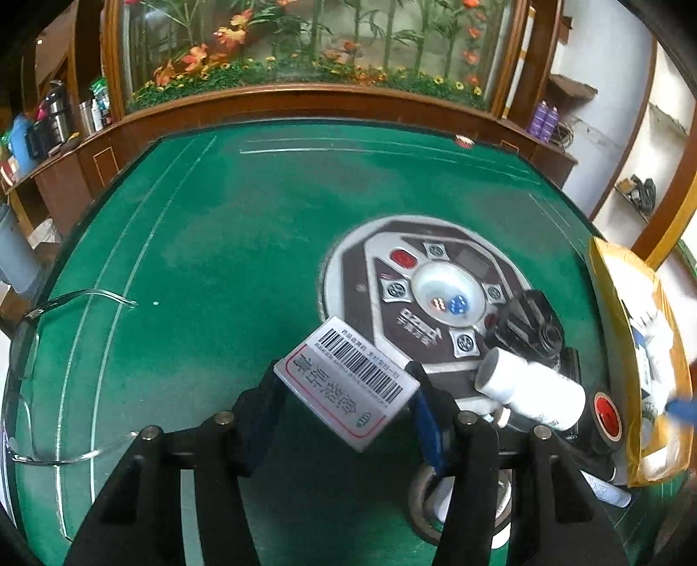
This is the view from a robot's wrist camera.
Question: which one is more distant the white bottle at (529, 389) or the green table at (196, 269)
Tell me briefly.
Answer: The green table, I'd say.

Question: Now determine: the surface at (359, 306) or the surface at (301, 346), which is farther from the camera? Answer in a sentence.
Answer: The surface at (359, 306) is more distant.

Question: Quick one: the surface at (155, 169) nearer the lens than the barcoded card box at (349, 383)? (Y/N)
Answer: N

Question: how far between the barcoded card box at (349, 383) and the surface at (301, 346)
Give it in millimetres. Answer in a sentence.
Answer: I'd say 23 mm.

Question: Which one is farther, camera-wise: the surface at (364, 341) or the surface at (485, 249)? Tell me briefly.
Answer: the surface at (485, 249)

Question: ok so the surface at (414, 248) and the surface at (229, 100), which one is further away from the camera in this shot
Answer in a sentence.
Answer: That would be the surface at (229, 100).

Question: I want to know how far the white bottle at (529, 389) is from the surface at (364, 341). Give it in millimetres. Tell me briefly.
Answer: Just about 110 mm.

Question: What's the straight distance from the surface at (229, 100) over to the surface at (414, 248)? Give it in millimetres. Tell me briefly.
Answer: Estimated: 1092 mm.

